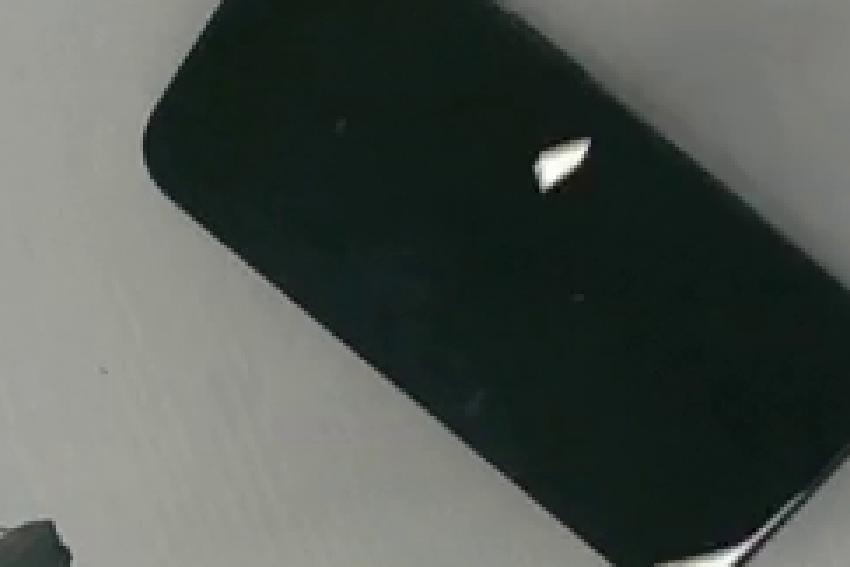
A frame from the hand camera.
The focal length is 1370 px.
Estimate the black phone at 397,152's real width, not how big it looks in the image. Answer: around 70 mm
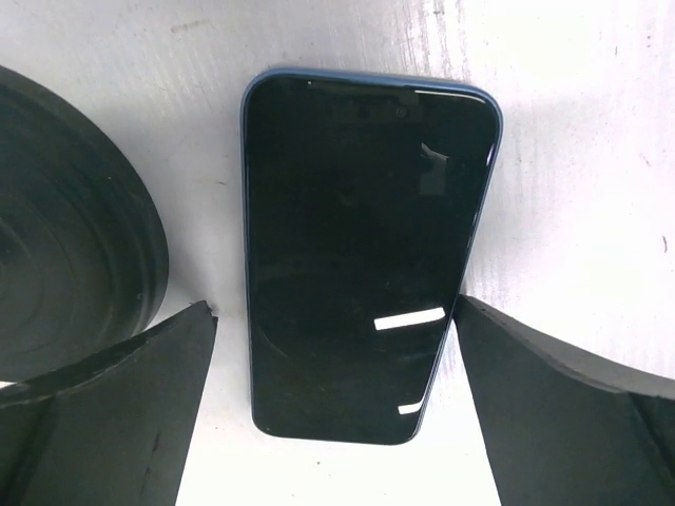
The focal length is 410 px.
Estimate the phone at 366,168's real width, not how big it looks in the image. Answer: around 73 mm
